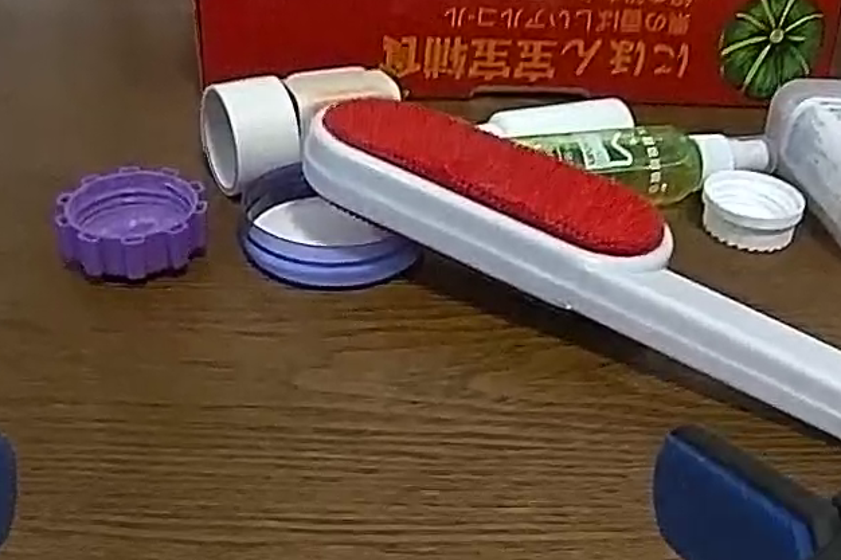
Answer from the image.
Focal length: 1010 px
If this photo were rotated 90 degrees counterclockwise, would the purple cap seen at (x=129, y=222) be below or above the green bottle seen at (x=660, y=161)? below
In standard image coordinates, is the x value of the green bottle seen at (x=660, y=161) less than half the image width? no
